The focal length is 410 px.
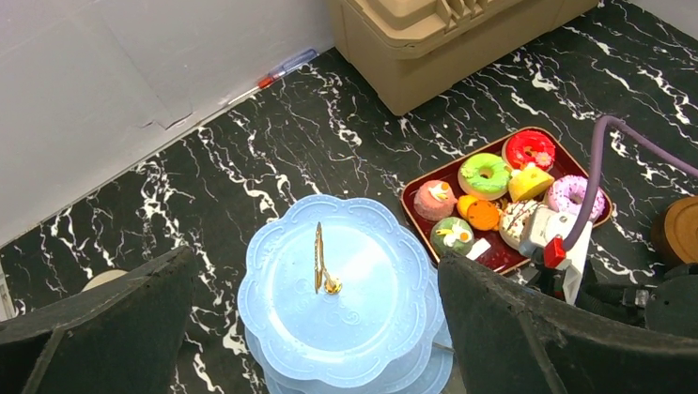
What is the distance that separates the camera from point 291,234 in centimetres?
34.6

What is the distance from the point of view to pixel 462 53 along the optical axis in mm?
591

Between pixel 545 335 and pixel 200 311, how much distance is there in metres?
0.535

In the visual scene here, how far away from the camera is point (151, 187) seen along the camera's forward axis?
636 mm

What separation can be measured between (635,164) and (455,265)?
1.937 feet

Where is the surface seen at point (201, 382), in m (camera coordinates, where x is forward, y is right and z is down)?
(0.498, -0.188, 0.236)

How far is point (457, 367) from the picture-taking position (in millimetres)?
488

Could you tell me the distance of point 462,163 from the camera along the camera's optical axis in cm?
60.2

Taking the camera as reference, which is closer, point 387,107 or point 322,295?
point 322,295

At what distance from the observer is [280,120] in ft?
2.214

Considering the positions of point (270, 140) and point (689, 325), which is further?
point (270, 140)

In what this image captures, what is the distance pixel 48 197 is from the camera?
0.620 m

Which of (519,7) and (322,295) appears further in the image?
(519,7)

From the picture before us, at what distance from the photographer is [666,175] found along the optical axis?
579 millimetres

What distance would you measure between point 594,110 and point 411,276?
485 mm

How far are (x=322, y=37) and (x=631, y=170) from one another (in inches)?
20.75

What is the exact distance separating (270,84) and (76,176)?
0.355 metres

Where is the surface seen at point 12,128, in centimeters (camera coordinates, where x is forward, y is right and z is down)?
(52.1, -46.0, -9.5)

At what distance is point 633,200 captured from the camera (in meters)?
0.568

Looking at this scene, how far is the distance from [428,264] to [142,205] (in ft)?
1.609

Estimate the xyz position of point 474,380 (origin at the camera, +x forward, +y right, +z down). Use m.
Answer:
(0.115, 0.035, 0.052)

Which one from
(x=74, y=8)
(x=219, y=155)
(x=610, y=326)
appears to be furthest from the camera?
(x=219, y=155)

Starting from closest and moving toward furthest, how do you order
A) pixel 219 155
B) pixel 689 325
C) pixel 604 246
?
pixel 689 325, pixel 604 246, pixel 219 155
